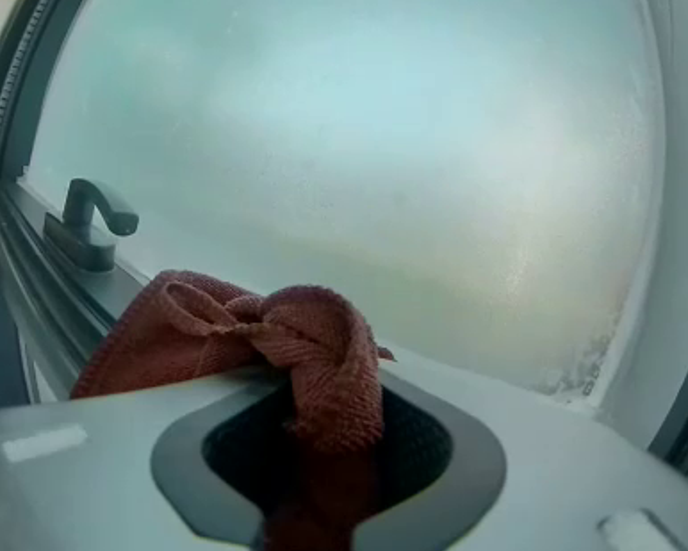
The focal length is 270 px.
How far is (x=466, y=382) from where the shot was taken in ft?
0.41

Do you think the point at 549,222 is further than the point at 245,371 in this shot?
Yes

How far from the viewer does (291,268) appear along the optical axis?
145mm

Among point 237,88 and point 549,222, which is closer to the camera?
point 549,222

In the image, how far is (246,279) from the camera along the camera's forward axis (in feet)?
0.51

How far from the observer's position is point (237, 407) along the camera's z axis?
0.07 meters

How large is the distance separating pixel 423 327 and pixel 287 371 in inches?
2.90

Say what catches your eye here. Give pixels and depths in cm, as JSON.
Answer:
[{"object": "cloth", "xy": [282, 332], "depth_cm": 8.4}]

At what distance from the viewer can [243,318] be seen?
0.10 meters

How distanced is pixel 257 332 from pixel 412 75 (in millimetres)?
140

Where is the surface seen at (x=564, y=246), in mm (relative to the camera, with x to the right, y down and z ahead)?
(104, -10, 108)

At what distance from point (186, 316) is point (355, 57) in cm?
15.4

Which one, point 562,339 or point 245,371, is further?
point 562,339

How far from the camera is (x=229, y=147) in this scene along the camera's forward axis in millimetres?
147

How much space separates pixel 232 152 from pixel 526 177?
16.4 centimetres

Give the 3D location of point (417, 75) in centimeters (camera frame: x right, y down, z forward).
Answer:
(4.0, -10.1, 11.3)

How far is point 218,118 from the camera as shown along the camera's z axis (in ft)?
0.48

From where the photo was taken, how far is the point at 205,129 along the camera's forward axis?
0.492ft
